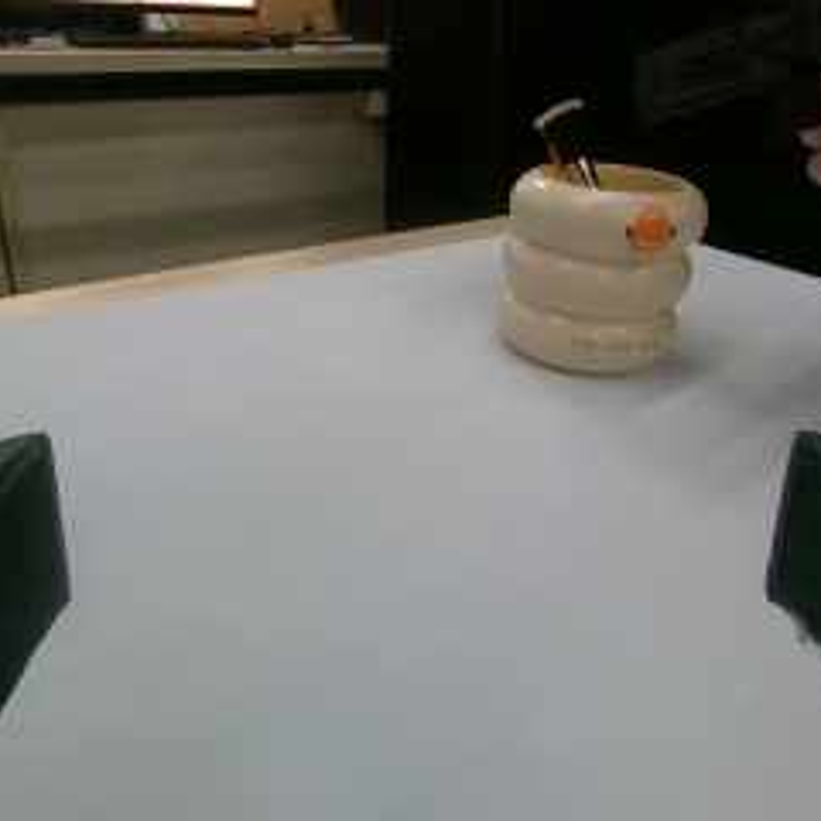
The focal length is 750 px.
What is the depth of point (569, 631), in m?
0.24
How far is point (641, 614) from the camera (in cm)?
24.9
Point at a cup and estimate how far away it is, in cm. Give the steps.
Location: (596, 261)
Endpoints: (503, 256), (690, 279)
Apparent size = sqrt((690 - 503)**2 + (279 - 256)**2) = 188 px
Physical size ~ 9.8 cm
Depth = focal length * physical size / apparent size = 750 * 9.8 / 188 = 39.1 cm
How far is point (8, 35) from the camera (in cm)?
153.8
